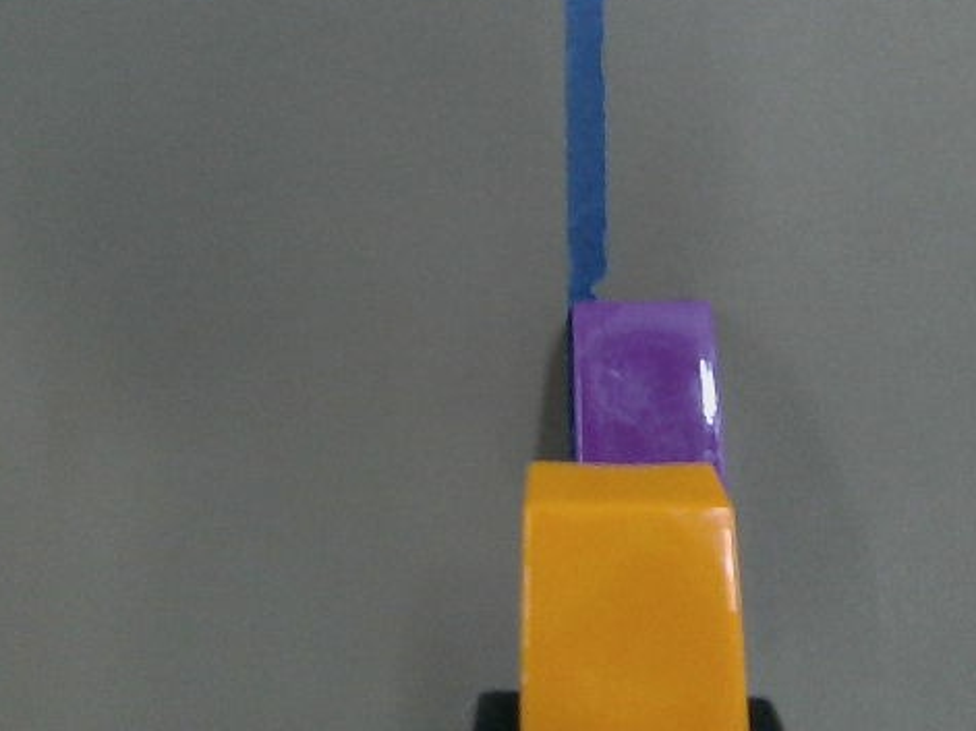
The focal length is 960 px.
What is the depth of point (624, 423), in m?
0.203
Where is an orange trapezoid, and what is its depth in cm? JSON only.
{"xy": [626, 591], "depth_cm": 13.8}
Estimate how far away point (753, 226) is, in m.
0.233
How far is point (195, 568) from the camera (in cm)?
23.4
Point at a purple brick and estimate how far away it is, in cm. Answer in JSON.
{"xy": [645, 379], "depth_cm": 20.5}
